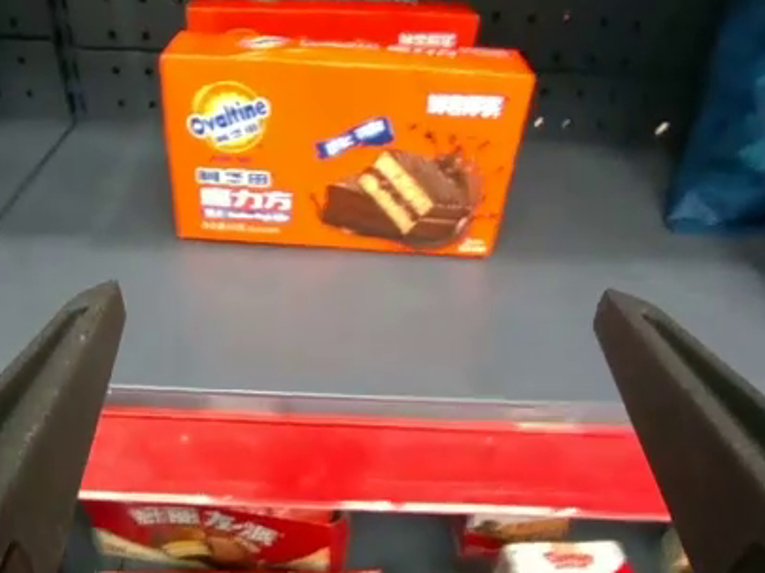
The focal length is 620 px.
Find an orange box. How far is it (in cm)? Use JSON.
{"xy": [346, 140], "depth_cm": 33.3}
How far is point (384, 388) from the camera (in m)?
0.273
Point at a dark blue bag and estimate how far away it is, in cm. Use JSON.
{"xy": [748, 173], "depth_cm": 37.4}
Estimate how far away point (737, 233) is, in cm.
39.4
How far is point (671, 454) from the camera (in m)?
0.096
